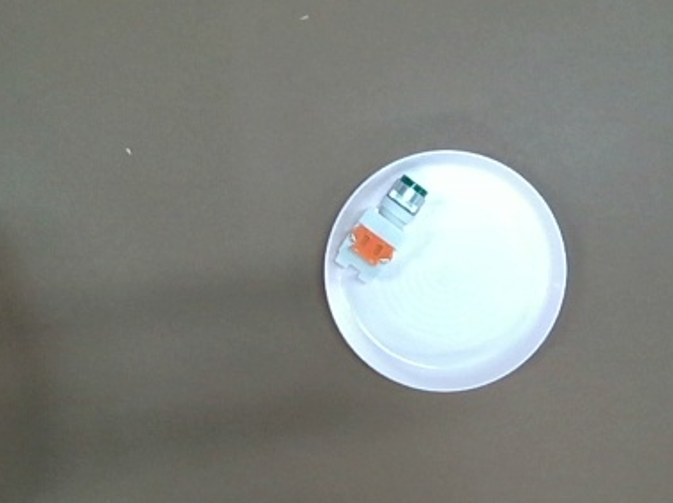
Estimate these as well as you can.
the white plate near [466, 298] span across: 185 mm
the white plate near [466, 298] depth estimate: 542 mm
